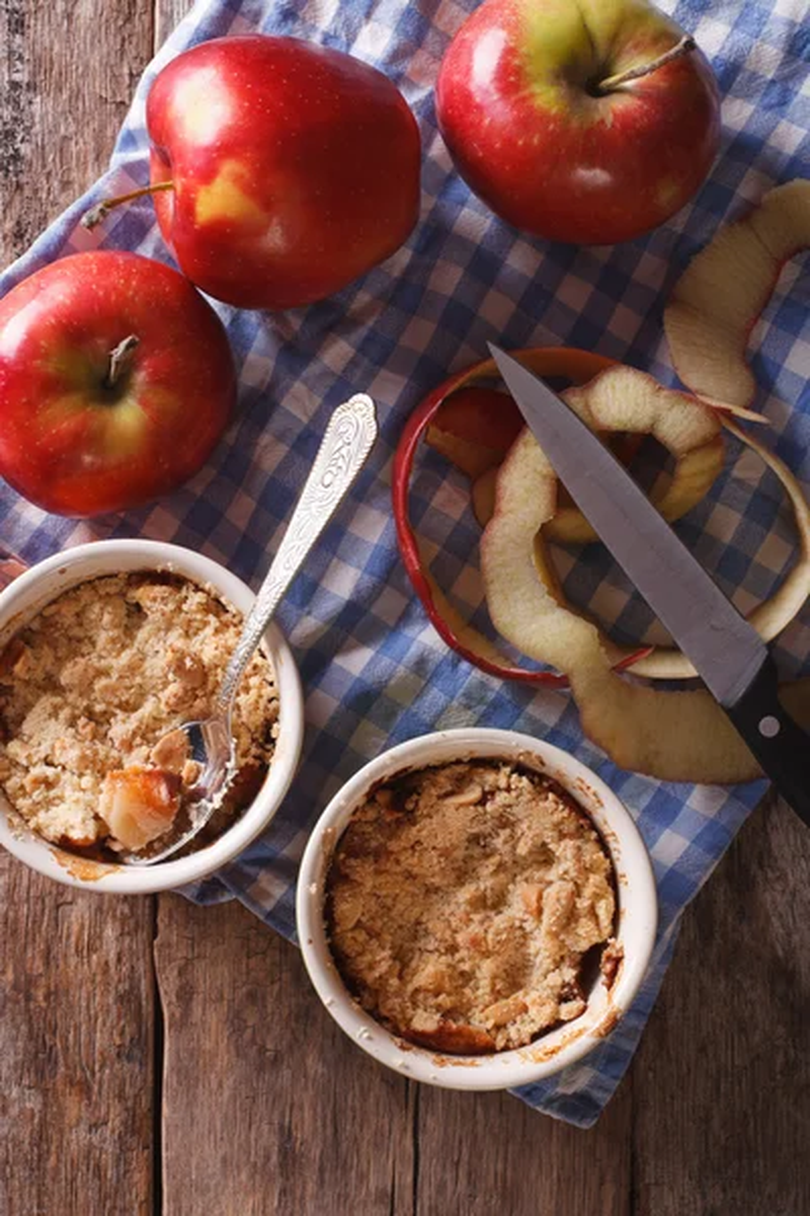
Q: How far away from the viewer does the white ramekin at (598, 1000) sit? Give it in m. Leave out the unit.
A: 0.547
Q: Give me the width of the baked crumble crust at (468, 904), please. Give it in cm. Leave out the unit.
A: 7.6
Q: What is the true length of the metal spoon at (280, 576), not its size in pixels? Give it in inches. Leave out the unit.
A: 5.2
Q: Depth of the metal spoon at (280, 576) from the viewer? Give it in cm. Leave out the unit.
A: 53.5
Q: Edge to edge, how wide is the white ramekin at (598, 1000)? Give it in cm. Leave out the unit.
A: 9.3
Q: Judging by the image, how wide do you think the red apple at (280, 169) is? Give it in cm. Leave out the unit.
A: 7.5
